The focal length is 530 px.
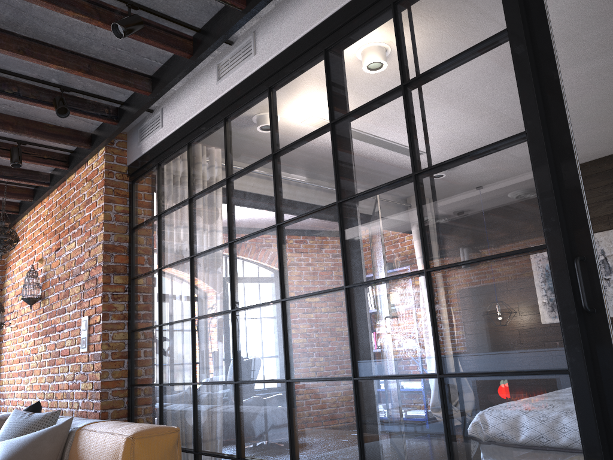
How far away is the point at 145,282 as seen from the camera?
371 cm

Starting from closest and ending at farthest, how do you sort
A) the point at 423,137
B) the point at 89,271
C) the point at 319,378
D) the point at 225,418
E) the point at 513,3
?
the point at 513,3, the point at 423,137, the point at 319,378, the point at 225,418, the point at 89,271

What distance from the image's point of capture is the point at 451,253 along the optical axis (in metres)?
1.89

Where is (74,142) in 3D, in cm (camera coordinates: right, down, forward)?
(-175, -69, 401)

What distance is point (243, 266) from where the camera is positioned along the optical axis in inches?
112

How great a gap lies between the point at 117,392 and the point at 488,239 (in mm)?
2897

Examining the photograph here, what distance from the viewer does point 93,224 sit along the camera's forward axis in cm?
403

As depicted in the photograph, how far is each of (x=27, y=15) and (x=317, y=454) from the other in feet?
8.50

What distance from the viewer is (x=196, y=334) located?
3136 millimetres

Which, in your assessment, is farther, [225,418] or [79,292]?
[79,292]

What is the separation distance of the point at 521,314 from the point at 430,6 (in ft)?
4.00

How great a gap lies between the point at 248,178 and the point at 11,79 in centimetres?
170

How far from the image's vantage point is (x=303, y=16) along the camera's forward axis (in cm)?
262

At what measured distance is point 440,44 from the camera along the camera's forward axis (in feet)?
6.62

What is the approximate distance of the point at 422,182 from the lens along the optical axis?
2014mm

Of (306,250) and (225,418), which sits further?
(225,418)

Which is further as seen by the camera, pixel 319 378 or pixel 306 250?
pixel 306 250

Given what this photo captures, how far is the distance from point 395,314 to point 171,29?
2.00 meters

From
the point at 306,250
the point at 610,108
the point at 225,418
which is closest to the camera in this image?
the point at 306,250

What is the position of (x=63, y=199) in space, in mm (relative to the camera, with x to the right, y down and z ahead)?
(-2129, -300, 4644)

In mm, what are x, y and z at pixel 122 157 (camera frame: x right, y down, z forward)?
(-1418, -587, 4089)

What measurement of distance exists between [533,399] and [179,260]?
2.34 metres

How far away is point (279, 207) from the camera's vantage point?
266cm
